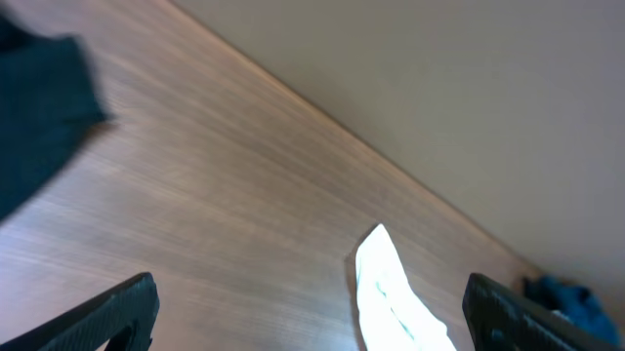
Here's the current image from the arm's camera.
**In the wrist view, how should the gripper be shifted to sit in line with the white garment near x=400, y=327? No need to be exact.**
11cm right and 28cm down

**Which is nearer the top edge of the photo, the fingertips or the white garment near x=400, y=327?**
the fingertips

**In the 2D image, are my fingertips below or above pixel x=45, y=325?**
above

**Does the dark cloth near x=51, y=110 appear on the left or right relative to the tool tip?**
left

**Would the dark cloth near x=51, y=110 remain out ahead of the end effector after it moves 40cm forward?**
no

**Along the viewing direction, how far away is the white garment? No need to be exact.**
41cm

